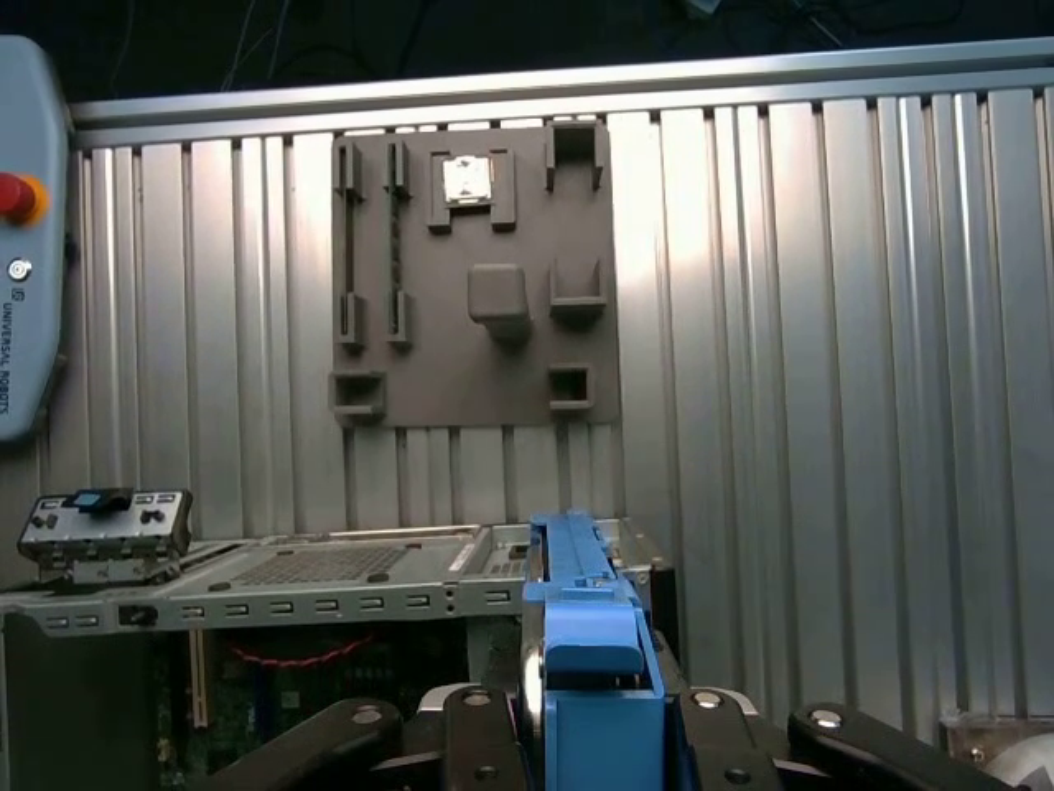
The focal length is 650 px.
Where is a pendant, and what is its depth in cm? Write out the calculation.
Pixel: (25, 231)
Opposite edges: (35, 43), (35, 427)
Apparent size = 427 − 43 = 384 px
True size ≈ 28.1 cm
Distance = focal length × true size / apparent size = 650 × 28.1 / 384 = 47.6 cm
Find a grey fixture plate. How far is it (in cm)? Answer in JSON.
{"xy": [478, 295], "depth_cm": 33.8}
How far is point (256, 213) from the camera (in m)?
0.495
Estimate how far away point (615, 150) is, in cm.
48.5
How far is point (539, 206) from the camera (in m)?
0.478
